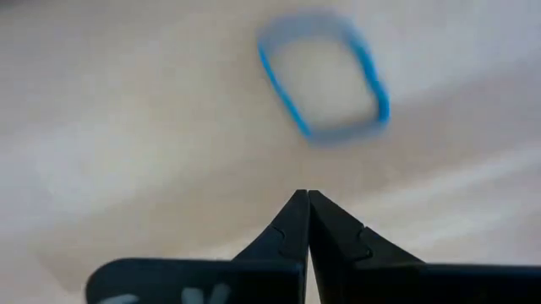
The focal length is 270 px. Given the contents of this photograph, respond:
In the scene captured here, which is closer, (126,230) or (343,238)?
(343,238)

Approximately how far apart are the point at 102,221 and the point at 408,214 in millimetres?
166

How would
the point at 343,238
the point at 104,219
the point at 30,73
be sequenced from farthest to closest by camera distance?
the point at 104,219, the point at 30,73, the point at 343,238

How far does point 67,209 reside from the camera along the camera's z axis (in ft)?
0.46

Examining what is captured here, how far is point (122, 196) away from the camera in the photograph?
0.14 meters

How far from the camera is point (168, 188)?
0.457 ft

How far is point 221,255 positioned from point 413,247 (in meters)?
0.11

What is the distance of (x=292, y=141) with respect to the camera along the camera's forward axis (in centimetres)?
13.4

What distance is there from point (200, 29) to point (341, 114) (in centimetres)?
7.3

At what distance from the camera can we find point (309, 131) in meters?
0.13

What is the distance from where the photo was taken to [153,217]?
0.14 meters

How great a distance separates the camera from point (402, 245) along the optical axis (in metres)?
0.16

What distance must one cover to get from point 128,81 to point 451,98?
15.0 centimetres

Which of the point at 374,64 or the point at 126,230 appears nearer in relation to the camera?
the point at 374,64

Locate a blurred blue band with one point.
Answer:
(325,80)

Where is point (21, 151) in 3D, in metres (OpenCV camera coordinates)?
(-0.119, -0.002, 0.129)

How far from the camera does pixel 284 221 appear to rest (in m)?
0.08

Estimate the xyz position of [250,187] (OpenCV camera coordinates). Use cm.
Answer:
(-1.1, 1.6, 14.1)
